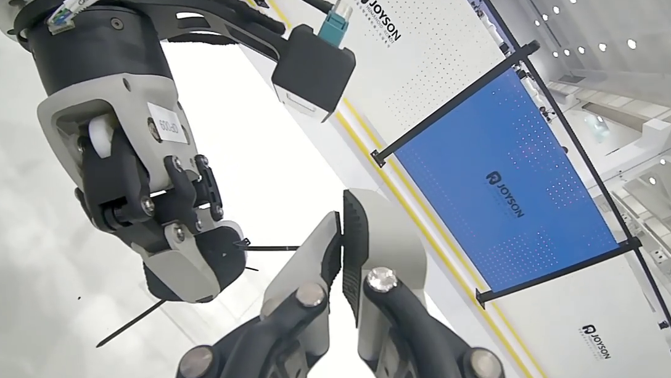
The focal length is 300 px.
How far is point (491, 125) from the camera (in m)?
1.694
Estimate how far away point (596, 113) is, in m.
6.760
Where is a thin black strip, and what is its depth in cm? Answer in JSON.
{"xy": [631, 243], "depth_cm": 186.8}
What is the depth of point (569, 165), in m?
1.679
